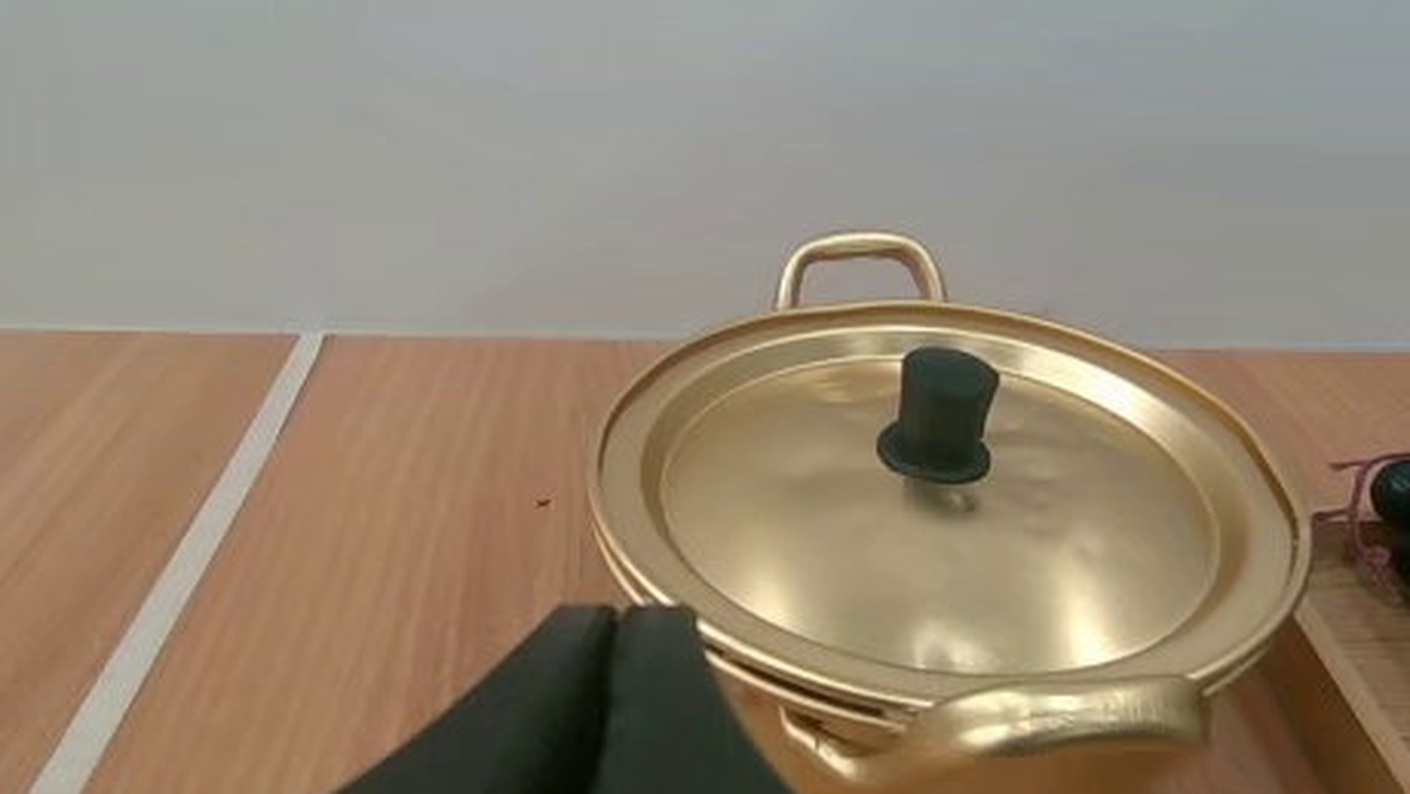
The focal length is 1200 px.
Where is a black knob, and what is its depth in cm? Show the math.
Pixel: (930, 442)
Opposite edges: (930, 479), (945, 348)
Apparent size = sqrt((945 - 930)^2 + (479 - 348)^2) = 132 px
Physical size ≈ 3.1 cm
Distance = focal length * physical size / apparent size = 1200 * 3.1 / 132 = 28.2 cm
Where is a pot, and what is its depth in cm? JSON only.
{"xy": [979, 550], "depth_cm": 25.9}
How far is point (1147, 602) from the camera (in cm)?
25.2
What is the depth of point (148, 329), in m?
0.486
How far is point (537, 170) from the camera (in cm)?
46.0
